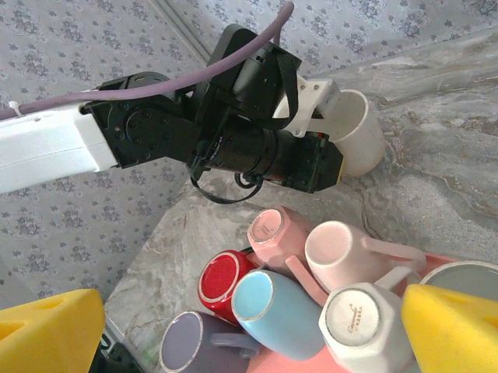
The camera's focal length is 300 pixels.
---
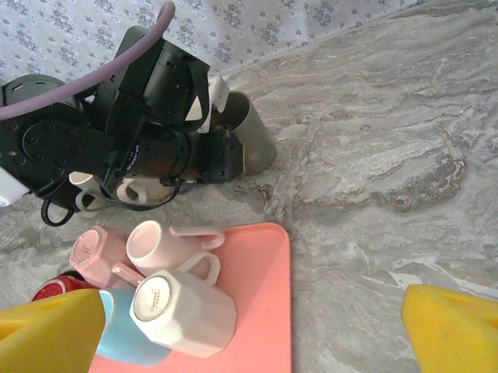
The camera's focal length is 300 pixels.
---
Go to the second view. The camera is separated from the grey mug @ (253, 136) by 43.7 centimetres.
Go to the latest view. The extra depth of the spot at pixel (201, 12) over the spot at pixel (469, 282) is 32.1 centimetres.
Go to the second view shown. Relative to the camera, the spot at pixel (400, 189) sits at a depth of 38.2 centimetres.
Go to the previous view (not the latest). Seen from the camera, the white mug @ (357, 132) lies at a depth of 35.5 centimetres.
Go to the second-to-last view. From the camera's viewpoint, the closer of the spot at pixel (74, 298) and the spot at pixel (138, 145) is the spot at pixel (74, 298).
